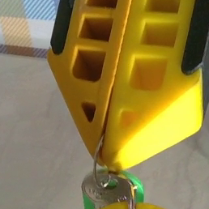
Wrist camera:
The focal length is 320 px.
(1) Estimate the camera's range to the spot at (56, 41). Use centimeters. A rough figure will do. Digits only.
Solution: 10
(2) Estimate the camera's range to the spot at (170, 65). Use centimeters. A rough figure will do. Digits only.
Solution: 9
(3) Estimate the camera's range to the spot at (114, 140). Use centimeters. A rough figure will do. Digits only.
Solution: 9
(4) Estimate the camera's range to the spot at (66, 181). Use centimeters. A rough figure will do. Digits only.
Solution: 53
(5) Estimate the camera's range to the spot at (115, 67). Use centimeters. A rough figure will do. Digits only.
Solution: 9
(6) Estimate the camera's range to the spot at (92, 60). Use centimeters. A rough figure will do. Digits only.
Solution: 10
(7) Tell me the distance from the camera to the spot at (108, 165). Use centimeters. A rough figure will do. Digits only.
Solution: 10
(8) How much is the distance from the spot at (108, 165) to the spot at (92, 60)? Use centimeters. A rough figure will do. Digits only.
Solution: 3
